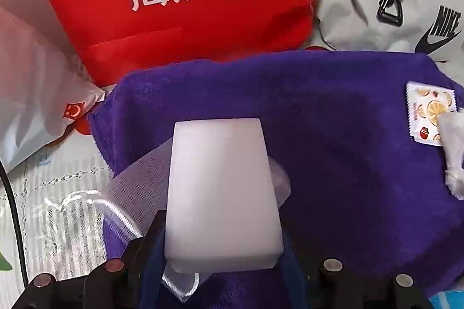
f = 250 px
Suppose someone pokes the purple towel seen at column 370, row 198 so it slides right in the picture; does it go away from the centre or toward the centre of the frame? away from the centre
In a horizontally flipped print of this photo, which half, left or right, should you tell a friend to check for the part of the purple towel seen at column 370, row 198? left
